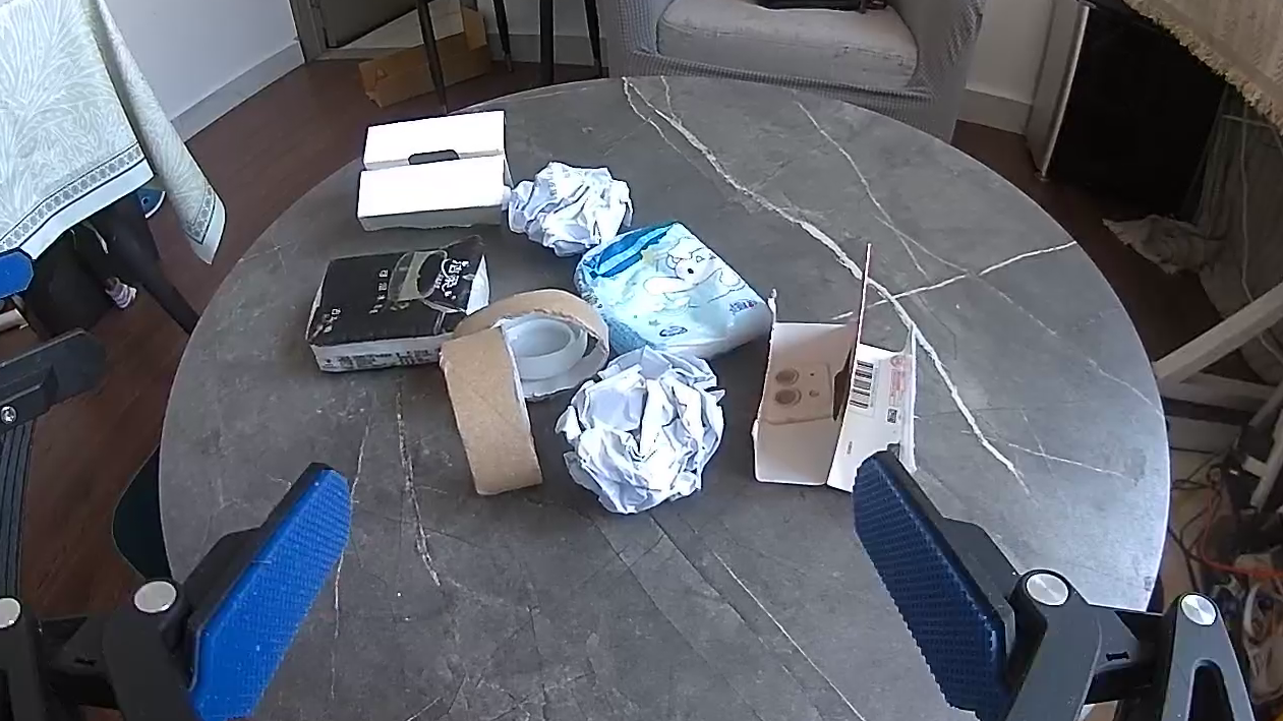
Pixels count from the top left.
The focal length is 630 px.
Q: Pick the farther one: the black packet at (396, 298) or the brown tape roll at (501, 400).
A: The black packet.
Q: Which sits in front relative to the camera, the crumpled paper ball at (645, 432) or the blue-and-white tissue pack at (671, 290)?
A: The crumpled paper ball.
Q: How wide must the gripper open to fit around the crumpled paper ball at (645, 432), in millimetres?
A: 54mm.
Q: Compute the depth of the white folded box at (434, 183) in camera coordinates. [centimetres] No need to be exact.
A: 30cm.
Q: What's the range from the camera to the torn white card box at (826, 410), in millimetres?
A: 216mm.
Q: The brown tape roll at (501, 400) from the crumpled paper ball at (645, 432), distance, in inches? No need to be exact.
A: 2in.
